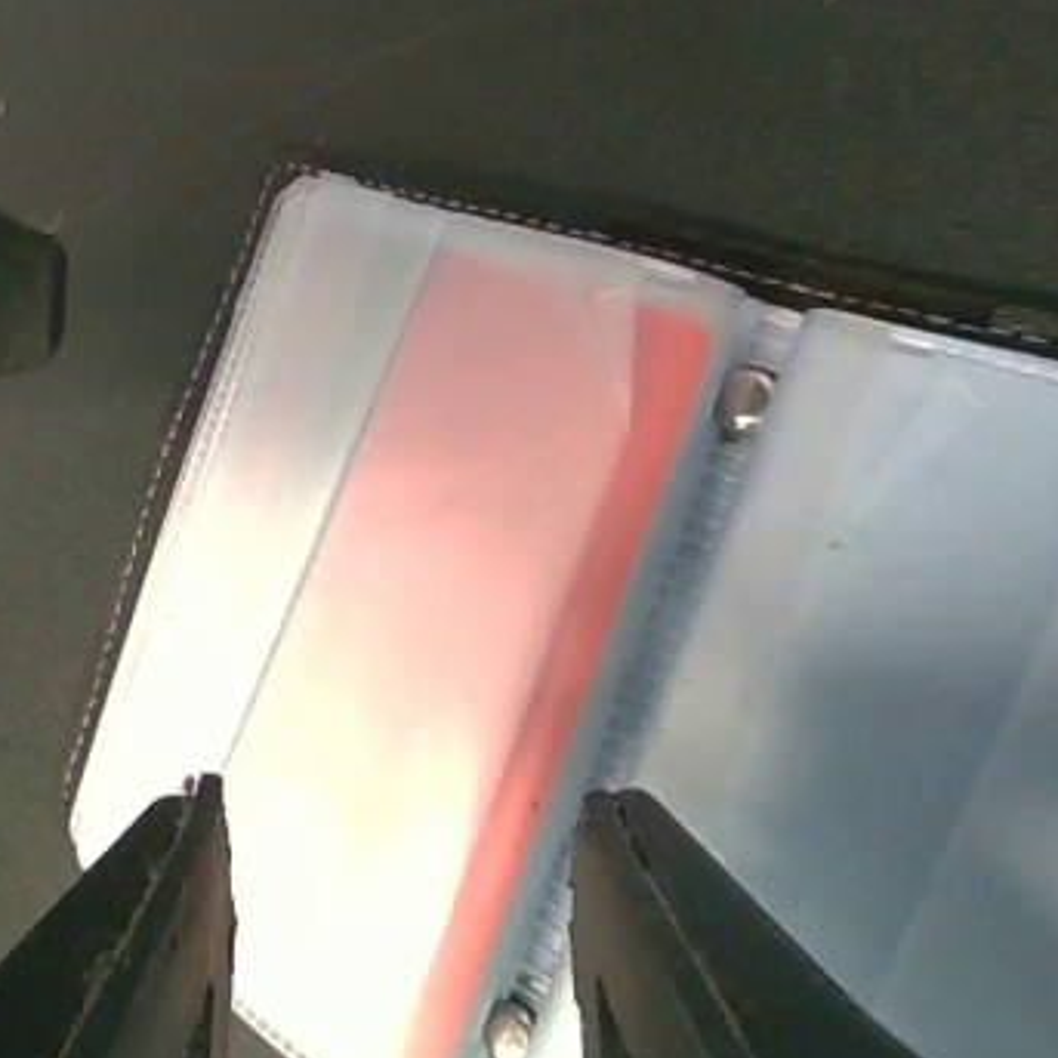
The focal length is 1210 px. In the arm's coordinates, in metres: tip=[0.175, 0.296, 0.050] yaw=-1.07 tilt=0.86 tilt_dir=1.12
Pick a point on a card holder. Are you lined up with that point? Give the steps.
Card holder: pixel (464, 572)
Going straight down, the gripper lands at: (583, 821)
Gap right in the picture ~ -0.012 m
Gap up in the picture ~ 0.026 m
Picture right, in the arm's axes = (cos(yaw), sin(yaw)) = (cos(-1.07), sin(-1.07)) = (0.480, -0.877)
Picture up, in the arm's axes = (-sin(yaw), cos(yaw)) = (0.877, 0.480)
Move = gap right * picture right + gap up * picture up = -0.012 * (0.480, -0.877) + 0.026 * (0.877, 0.480) = (0.017, 0.023) m
Target = tip + move = (0.175, 0.296) + (0.017, 0.023) = (0.192, 0.319) m
Distance to move = sqrt(0.017**2 + 0.023**2) = 0.029 m
Lined up (within 0.02 m)? 0.029 >= 0.02, so no
